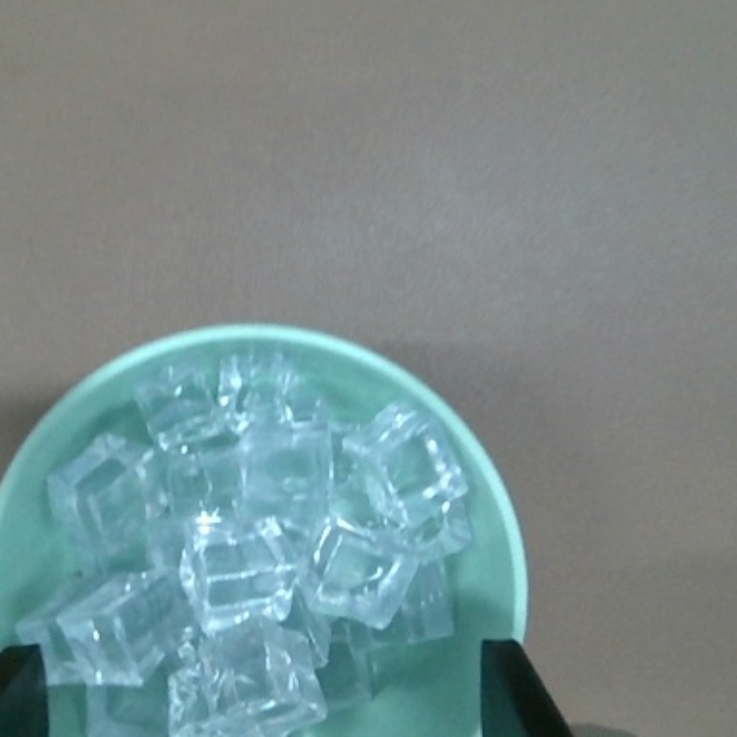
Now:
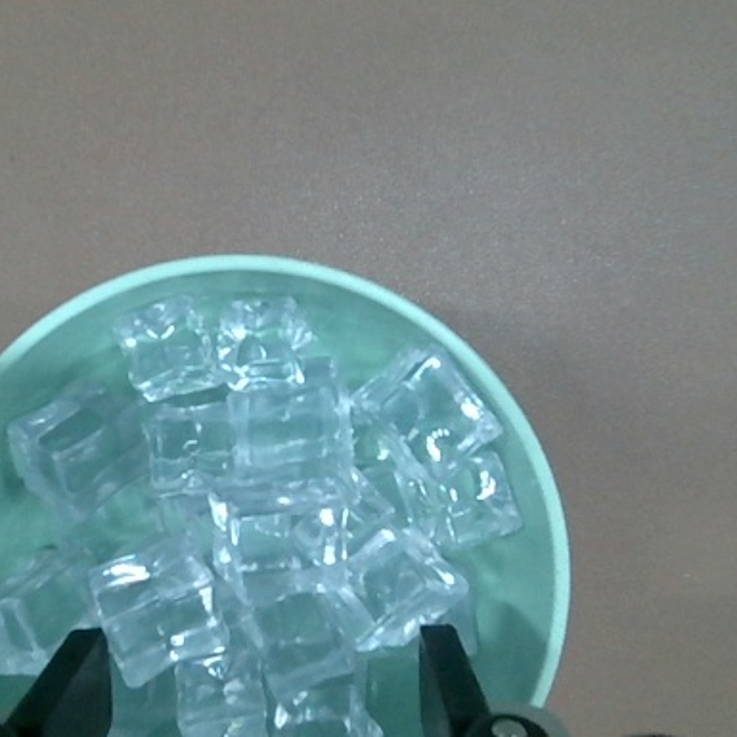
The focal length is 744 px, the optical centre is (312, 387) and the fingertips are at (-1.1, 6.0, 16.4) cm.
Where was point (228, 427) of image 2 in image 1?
[233, 470]
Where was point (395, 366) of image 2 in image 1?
[372, 414]
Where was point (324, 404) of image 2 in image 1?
[313, 447]
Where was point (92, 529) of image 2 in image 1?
[122, 559]
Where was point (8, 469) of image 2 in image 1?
[51, 511]
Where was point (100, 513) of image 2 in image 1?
[129, 545]
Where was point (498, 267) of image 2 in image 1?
[461, 303]
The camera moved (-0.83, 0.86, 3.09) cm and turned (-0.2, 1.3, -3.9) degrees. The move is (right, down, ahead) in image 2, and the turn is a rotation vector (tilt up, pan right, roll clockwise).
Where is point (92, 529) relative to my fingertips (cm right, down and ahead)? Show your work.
In image 1: (122, 559)
Lens distortion: small, but the parallax is too slight for a reliable depth
Depth by eye ≈ 17.0 cm
Right of the camera = (x - centre x) · depth / focal length = (92 - 312) · 17.0 / 744 = -5.0 cm
Down from the camera = (y - centre y) · depth / focal length = (529 - 387) · 17.0 / 744 = 3.2 cm
Offset = (right, down, depth) - fingertips = (-5.0, 3.2, 17.0) - (-1.1, 6.0, 16.4) = (-3.9, -2.8, 0.6) cm
Between the fingers? no
